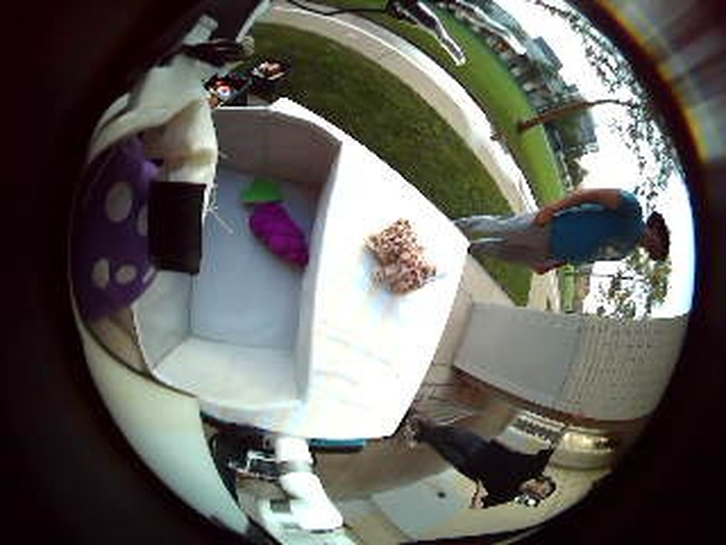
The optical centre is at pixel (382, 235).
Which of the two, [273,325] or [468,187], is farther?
[468,187]

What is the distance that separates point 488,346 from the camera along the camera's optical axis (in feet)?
4.569

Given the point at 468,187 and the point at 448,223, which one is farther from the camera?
the point at 468,187

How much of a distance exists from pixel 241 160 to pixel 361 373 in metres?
0.495

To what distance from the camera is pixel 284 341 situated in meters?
0.269

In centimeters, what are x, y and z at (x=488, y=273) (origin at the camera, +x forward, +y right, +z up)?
(192.4, 139.4, -30.1)

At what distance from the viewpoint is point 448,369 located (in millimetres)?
1537

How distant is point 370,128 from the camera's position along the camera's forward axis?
1.260 meters

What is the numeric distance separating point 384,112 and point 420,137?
44.4 centimetres

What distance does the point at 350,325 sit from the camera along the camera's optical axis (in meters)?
0.343

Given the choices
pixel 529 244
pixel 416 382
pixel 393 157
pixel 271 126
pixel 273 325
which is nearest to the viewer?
pixel 271 126

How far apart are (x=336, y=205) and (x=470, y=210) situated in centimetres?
191.7

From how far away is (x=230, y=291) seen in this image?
0.765 ft

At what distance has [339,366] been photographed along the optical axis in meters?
0.322

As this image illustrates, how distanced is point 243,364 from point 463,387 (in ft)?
8.338

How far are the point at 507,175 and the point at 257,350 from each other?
3.864m

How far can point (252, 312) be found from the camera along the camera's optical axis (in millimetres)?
249

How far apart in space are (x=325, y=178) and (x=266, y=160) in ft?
0.347

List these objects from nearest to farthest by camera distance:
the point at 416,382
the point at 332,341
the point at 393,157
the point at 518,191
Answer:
the point at 332,341, the point at 416,382, the point at 393,157, the point at 518,191

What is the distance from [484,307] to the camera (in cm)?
166.3

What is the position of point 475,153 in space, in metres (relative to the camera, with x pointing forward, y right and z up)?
(2.041, 1.386, 1.379)

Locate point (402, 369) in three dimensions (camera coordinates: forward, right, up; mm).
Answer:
(399, 65, -317)
